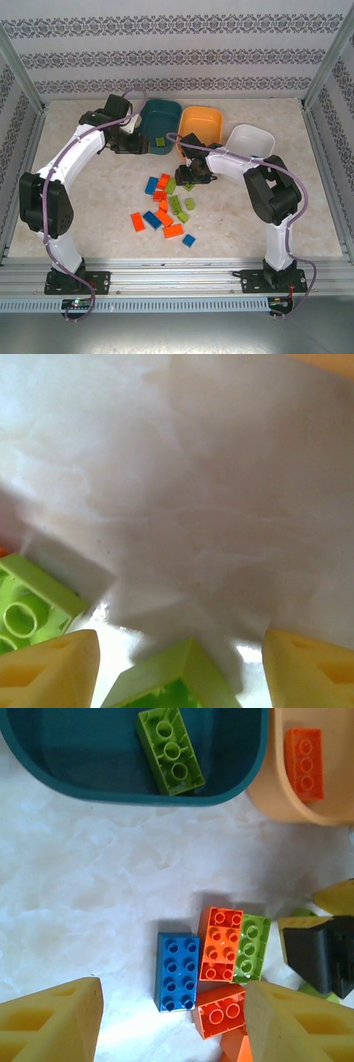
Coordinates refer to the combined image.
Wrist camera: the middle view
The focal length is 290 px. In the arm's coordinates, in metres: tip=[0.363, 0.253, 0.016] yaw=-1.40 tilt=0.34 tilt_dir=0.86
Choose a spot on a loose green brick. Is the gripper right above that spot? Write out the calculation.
Loose green brick: at (172, 684)
Where the gripper would land: (181, 643)
Offset right in the image ~ 0.000 m
Offset up in the image ~ -0.005 m
Image right, in the arm's axes = (cos(yaw), sin(yaw)) = (cos(-1.40), sin(-1.40)) = (0.170, -0.985)
Image up, in the arm's axes = (-sin(yaw), cos(yaw)) = (0.985, 0.170)
Move = offset right * image right + offset up * image up = 0.000 * (0.170, -0.985) + (-0.005) * (0.985, 0.170) = (-0.005, -0.001) m
Goal = tip + move = (0.363, 0.253) + (-0.005, -0.001) = (0.358, 0.252) m
Length of the move = sqrt((-0.005)**2 + (-0.001)**2) = 0.005 m
Lined up (within 0.02 m)? 0.005 < 0.02, so yes
